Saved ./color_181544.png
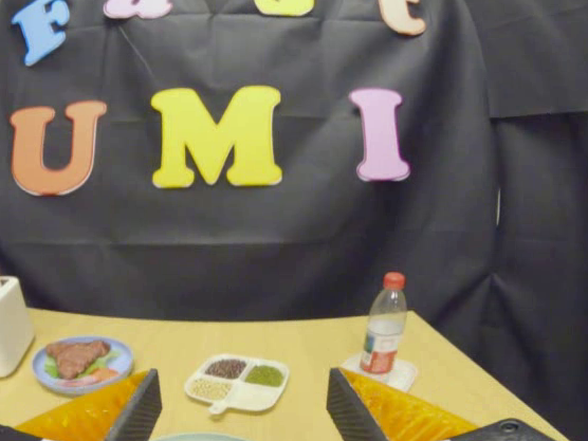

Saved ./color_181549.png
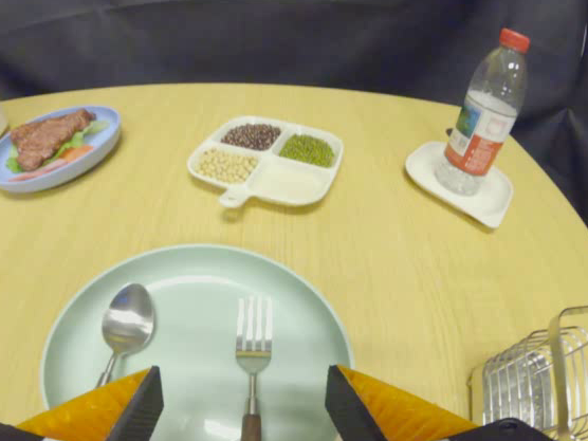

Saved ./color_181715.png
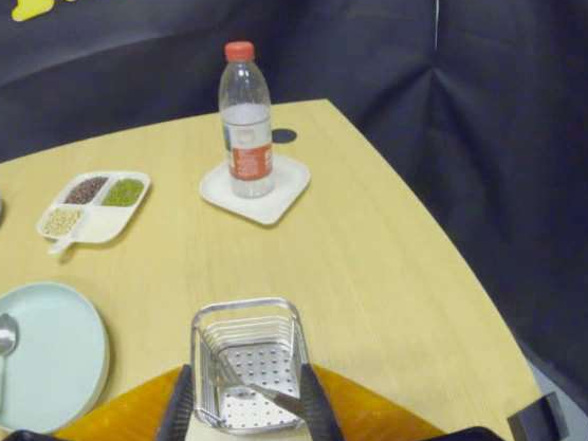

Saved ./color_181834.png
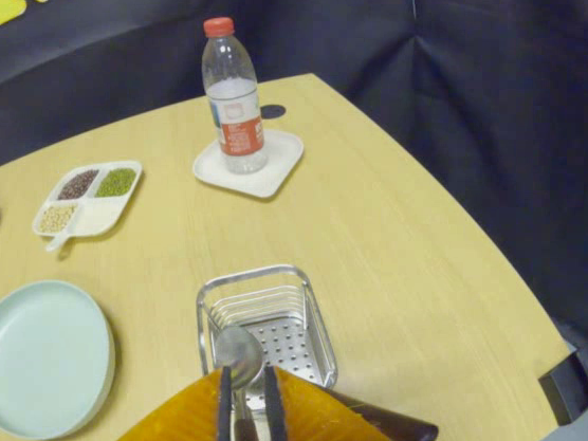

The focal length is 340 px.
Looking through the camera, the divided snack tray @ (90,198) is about 17.0 inches away.
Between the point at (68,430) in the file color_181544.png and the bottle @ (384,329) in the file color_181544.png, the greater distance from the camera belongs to the bottle @ (384,329) in the file color_181544.png.
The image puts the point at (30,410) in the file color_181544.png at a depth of 12.5 inches.
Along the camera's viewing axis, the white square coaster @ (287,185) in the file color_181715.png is 19.0 inches out.
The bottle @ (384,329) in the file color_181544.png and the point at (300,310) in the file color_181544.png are 20.2 inches apart.
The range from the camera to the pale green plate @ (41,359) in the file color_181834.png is 9.9 inches.
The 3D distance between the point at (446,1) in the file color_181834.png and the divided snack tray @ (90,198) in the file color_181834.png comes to 35.9 inches.
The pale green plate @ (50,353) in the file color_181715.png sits 10.4 inches from the camera.
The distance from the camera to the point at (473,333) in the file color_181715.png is 11.6 inches.
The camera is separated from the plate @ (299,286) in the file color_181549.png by 9.3 inches.
